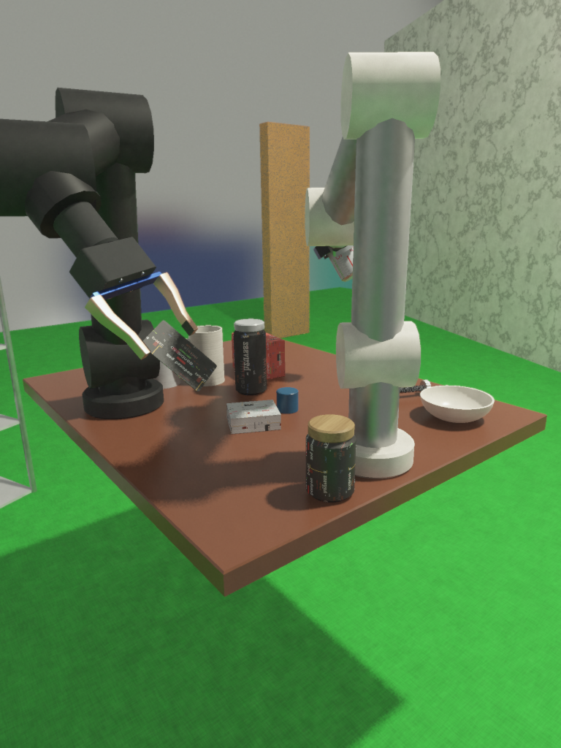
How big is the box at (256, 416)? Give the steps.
True size ~ 8.5 cm
Opposite edges: (227, 419), (280, 414)
Size in the image = sqrt((280 - 227)**2 + (419 - 414)**2) = 53 px
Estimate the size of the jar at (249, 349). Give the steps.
True size ~ 14.3 cm
Opposite edges: (249, 319), (251, 394)
Size in the image = sqrt((251 - 249)**2 + (394 - 319)**2) = 75 px
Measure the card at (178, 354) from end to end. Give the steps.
True size ~ 8.4 cm
Opposite edges: (151, 332), (207, 378)
Size in the image = sqrt((207 - 151)**2 + (378 - 332)**2) = 72 px
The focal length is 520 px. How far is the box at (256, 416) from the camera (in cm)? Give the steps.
Depth = focal length * true size / size in the image = 520 * 8.5 / 53 = 83.4 cm
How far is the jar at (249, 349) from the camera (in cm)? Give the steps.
Depth = focal length * true size / size in the image = 520 * 14.3 / 75 = 99.1 cm
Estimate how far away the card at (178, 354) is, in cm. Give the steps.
Depth = focal length * true size / size in the image = 520 * 8.4 / 72 = 60.7 cm
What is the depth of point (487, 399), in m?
0.875
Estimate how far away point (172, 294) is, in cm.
64.9
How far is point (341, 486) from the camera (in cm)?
61.5
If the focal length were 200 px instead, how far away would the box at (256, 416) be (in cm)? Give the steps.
Depth = focal length * true size / size in the image = 200 * 8.5 / 53 = 32.1 cm
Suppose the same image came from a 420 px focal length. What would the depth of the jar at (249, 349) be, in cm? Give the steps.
Depth = focal length * true size / size in the image = 420 * 14.3 / 75 = 80.1 cm
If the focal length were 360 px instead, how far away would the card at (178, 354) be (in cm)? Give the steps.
Depth = focal length * true size / size in the image = 360 * 8.4 / 72 = 42.0 cm
